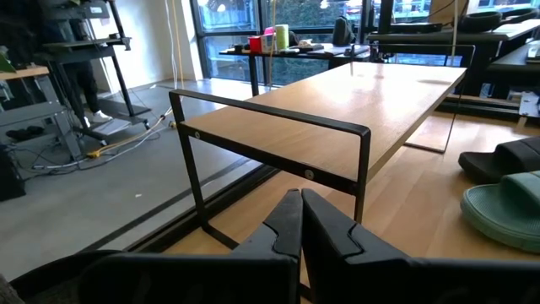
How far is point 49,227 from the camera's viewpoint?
1.661 meters

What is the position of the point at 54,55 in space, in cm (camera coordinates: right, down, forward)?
(-198.2, -89.9, 245.6)

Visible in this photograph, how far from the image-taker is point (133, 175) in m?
2.193

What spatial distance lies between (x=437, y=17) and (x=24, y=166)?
9.853 ft

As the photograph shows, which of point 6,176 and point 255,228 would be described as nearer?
point 255,228

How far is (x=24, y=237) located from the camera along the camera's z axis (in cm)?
159.5

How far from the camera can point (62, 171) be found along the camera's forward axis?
7.649 feet

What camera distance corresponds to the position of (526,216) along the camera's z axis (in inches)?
11.78

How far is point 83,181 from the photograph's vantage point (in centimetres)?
214.4

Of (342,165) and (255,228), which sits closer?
(342,165)

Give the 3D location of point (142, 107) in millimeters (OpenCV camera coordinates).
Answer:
(-1650, -590, 3444)

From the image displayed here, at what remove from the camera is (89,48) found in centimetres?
260.2

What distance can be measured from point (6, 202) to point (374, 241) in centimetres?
271.4

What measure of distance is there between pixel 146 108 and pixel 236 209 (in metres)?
3.496

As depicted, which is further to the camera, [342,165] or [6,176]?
[6,176]

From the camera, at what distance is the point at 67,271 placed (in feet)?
0.861

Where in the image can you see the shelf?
(339, 116)

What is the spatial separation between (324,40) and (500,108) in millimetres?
2954
